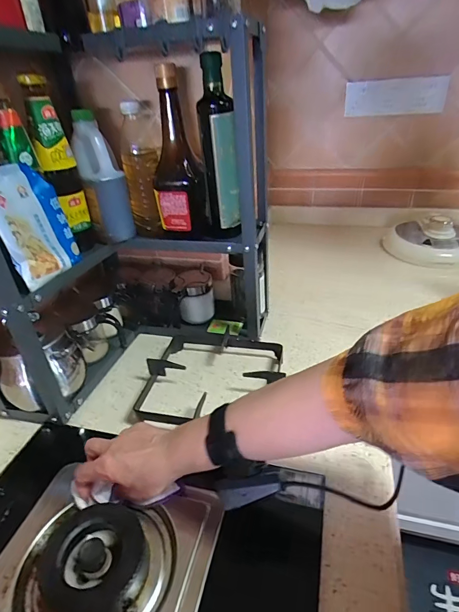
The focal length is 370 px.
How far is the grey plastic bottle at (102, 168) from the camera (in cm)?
67.5
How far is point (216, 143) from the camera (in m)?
0.598
